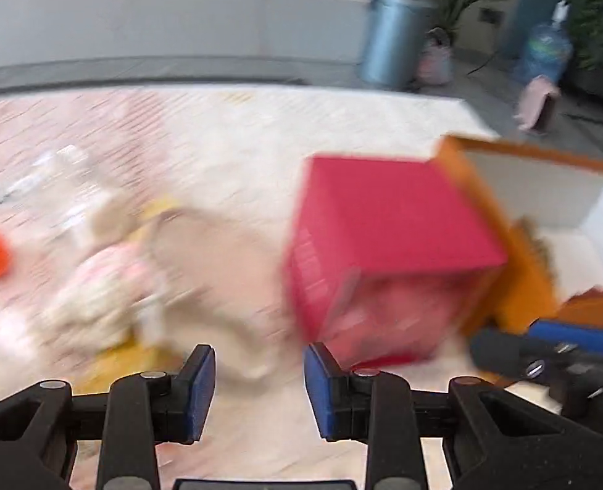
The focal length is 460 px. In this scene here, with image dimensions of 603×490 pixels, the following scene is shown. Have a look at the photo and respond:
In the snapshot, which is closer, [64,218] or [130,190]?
[64,218]

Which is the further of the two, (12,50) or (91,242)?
(12,50)

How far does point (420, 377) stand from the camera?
343 millimetres

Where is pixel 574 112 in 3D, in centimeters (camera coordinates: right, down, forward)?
(158.3, -75.5, 222.3)

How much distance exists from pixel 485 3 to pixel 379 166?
7.682 feet

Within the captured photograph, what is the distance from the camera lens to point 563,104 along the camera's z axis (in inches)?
88.83

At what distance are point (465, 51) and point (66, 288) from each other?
249.0 cm

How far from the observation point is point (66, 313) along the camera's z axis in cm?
27.1

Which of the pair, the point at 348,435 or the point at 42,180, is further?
the point at 42,180

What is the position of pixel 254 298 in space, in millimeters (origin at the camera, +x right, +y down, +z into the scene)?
(-38, 43, 368)

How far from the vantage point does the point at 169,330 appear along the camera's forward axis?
255 mm

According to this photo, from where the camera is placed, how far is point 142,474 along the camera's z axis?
0.06 meters

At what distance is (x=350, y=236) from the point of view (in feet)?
0.88

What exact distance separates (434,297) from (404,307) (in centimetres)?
2.1

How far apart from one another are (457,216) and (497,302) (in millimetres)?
79

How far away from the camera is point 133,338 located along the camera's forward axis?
27.1cm

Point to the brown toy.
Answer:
(539, 246)

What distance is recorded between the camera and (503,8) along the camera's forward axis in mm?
2112
